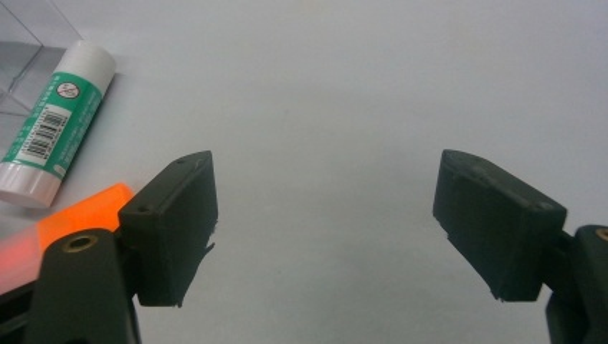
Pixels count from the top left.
Distance from camera: which is greater, the spot at pixel (135, 215) or the spot at pixel (575, 26)? -> the spot at pixel (575, 26)
Which is the more distant of the spot at pixel (558, 145) and the spot at pixel (379, 59)? -> the spot at pixel (379, 59)
nearer the camera? the spot at pixel (571, 221) or the spot at pixel (93, 168) -> the spot at pixel (571, 221)
Could you estimate how far the spot at pixel (81, 208) is from the camera? No need to be exact. Write numbers in words. -> fourteen centimetres
Give me the direct distance from the spot at pixel (571, 221) to the spot at pixel (135, 215). No need to be exact. Write numbers in words. -> eighteen centimetres
